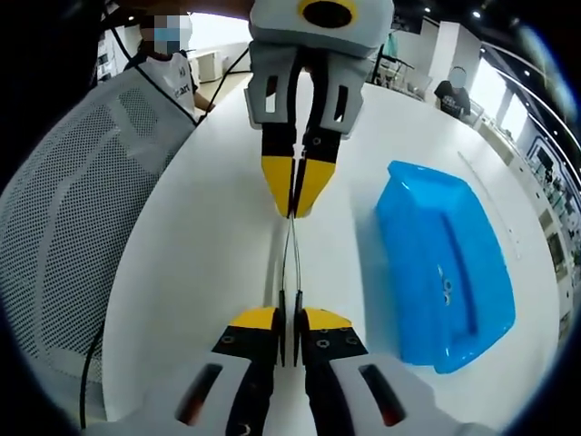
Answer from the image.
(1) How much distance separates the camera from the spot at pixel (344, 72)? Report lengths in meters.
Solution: 0.094 m
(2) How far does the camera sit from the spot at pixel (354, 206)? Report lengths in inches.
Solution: 7.1 in
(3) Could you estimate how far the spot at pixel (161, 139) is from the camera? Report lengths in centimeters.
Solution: 20.9 cm
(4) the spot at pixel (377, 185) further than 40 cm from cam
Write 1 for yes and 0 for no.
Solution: 0
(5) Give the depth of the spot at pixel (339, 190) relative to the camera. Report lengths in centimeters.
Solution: 19.3 cm
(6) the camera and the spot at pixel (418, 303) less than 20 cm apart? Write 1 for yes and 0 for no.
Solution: 1
